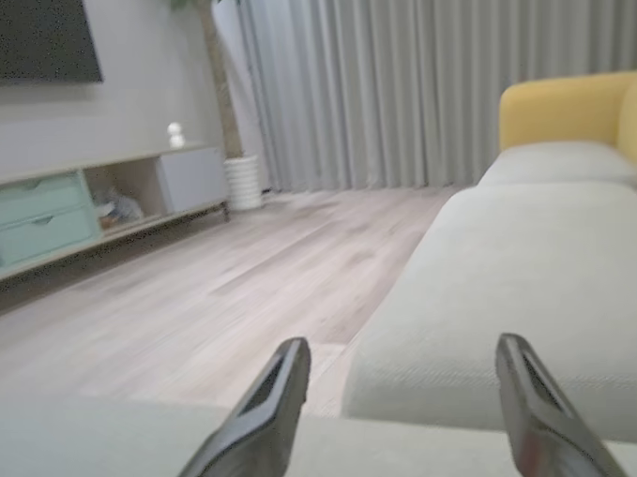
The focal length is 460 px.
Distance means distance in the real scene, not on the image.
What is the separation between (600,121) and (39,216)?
2.630 metres

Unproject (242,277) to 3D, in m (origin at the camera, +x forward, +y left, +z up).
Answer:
(2.024, 0.314, -0.171)

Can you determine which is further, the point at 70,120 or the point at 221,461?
the point at 70,120

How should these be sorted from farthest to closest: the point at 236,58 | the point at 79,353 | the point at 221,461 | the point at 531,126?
the point at 236,58
the point at 531,126
the point at 79,353
the point at 221,461

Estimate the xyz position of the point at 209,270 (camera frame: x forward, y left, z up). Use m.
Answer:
(2.207, 0.485, -0.152)

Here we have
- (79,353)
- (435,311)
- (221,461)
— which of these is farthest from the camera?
(79,353)

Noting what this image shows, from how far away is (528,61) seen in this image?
3.154 meters

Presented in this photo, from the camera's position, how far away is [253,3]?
3922 mm

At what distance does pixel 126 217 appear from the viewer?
107.40 inches

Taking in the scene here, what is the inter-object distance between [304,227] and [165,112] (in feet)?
3.931

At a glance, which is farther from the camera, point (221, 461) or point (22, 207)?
point (22, 207)

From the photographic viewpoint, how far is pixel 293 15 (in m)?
3.814

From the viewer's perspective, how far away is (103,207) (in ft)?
8.502

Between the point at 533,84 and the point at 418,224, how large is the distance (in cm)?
100.3

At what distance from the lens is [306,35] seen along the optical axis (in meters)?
3.804

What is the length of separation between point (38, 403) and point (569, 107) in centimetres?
260.8

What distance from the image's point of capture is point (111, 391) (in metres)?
1.246

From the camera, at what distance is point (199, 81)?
355.6 centimetres

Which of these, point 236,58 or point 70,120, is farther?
point 236,58

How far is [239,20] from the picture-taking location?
400.8 centimetres

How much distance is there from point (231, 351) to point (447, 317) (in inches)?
36.49

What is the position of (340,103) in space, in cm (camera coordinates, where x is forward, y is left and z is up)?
(382.1, -18.4, 103.7)

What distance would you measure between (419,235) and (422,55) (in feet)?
5.753
